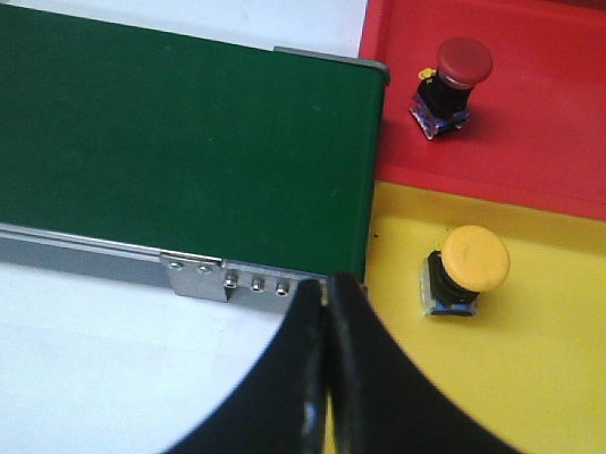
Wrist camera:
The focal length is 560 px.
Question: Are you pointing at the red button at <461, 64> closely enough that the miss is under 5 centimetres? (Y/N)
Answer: N

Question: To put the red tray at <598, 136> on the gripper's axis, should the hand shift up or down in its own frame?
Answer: In the end effector's frame, the vertical direction toward the red tray at <598, 136> is down.

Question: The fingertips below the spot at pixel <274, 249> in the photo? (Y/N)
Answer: Y.

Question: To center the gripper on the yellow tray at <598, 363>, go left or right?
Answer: Should be right.

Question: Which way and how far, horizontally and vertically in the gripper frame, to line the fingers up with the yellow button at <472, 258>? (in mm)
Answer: The gripper should go 79 millimetres to the right and 84 millimetres down.

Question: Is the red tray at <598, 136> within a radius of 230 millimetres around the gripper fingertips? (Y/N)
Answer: N

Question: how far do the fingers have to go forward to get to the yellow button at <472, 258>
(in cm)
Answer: About 17.5 centimetres.

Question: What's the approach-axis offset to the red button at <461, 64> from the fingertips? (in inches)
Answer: 10.8 inches or so.

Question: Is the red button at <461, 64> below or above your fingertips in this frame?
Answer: The red button at <461, 64> appears above the fingertips in the frame.

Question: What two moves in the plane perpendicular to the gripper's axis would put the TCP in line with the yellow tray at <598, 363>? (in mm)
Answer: The alignment correction needed for the yellow tray at <598, 363> in the gripper's frame is 170 millimetres to the right and 170 millimetres down.

